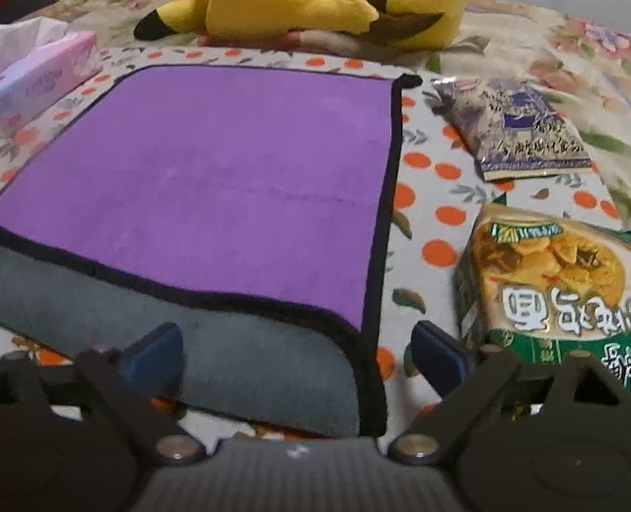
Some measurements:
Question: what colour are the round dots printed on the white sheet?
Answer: the dots are orange.

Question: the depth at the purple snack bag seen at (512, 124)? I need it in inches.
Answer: 11.0

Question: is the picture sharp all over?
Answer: no, it's a bit soft and grainy, and the gripper up close is blurry.

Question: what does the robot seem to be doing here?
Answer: probably folding a cloth

